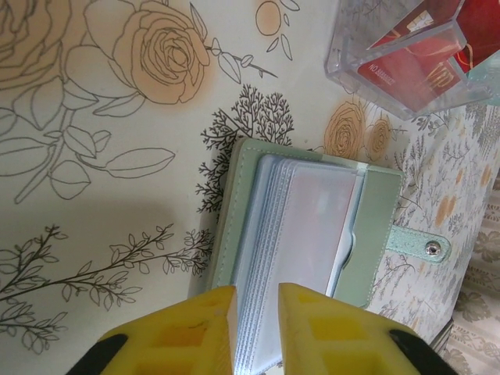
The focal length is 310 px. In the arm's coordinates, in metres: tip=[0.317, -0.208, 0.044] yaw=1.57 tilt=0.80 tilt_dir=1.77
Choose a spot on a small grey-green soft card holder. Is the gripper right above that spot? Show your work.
Small grey-green soft card holder: pixel (305, 219)
Spot straight below the gripper: (215, 272)
Error right in the picture ≈ 0.043 m
Error up in the picture ≈ 0.010 m
Picture right, in the arm's axes = (cos(yaw), sin(yaw)) = (cos(1.57), sin(1.57)) = (0.001, 1.000)
Picture up, in the arm's axes = (-sin(yaw), cos(yaw)) = (-1.000, 0.001)
Move = error right * picture right + error up * picture up = 0.043 * (0.001, 1.000) + 0.010 * (-1.000, 0.001) = (-0.010, 0.043) m
Goal = tip + move = (0.317, -0.208) + (-0.010, 0.043) = (0.307, -0.165) m
Length of the move = sqrt((-0.010)^2 + 0.043^2) = 0.044 m
Lined up (within 0.02 m)? 0.044 >= 0.02, so no
